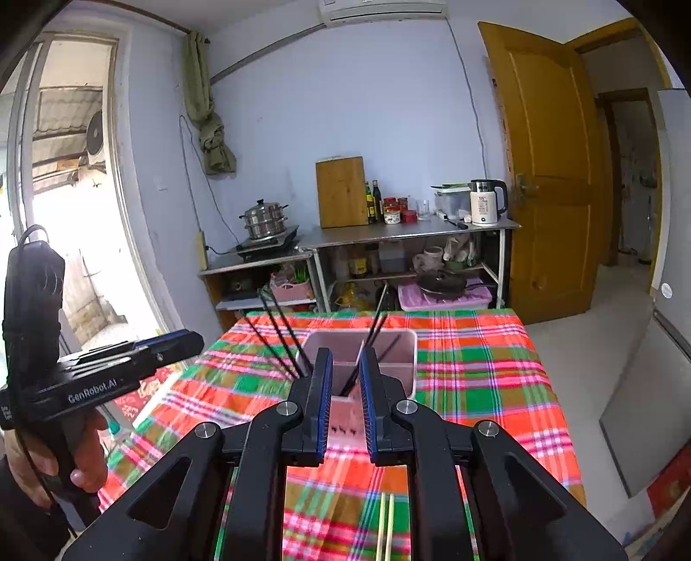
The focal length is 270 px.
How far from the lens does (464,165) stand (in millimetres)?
1461

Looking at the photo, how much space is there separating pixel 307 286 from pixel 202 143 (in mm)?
1223

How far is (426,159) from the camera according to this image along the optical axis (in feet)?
4.88

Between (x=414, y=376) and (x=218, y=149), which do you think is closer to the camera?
(x=414, y=376)

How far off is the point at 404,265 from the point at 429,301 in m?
0.34

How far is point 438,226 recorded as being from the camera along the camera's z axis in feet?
4.38

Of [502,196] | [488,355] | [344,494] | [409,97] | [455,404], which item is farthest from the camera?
[409,97]

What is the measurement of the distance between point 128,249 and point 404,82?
75.42 inches

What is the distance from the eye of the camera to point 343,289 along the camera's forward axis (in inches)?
70.90

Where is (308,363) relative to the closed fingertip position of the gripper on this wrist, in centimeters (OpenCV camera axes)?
(-4.7, 5.8, 20.3)

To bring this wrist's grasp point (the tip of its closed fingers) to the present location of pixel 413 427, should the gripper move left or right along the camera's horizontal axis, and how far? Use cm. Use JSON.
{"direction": "right", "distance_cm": 2.0}

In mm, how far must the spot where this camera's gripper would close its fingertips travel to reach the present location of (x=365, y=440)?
264

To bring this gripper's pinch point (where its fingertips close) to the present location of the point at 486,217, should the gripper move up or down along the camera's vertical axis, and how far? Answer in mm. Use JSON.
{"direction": "up", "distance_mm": 400}

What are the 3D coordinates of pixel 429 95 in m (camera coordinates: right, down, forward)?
(0.552, -1.245, 1.298)

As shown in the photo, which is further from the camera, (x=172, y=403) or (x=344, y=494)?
(x=172, y=403)

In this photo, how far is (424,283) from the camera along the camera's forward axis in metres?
1.47

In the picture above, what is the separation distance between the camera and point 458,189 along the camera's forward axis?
4.298 feet

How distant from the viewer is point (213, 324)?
5.155ft

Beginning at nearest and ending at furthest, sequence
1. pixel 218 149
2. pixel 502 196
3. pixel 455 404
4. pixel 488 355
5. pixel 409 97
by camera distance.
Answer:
pixel 455 404 < pixel 488 355 < pixel 502 196 < pixel 409 97 < pixel 218 149

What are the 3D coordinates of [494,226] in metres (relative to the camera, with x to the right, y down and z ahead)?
(0.758, -0.319, 1.154)

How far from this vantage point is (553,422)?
257 mm

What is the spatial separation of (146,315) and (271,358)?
1.31 m

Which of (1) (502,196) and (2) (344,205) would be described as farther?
(2) (344,205)

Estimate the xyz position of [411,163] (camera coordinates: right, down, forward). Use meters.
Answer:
(0.430, -0.802, 1.515)

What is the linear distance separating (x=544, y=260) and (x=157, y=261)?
222.6 centimetres

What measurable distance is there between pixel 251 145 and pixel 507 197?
1625 millimetres

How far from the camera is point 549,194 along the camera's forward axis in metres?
1.12
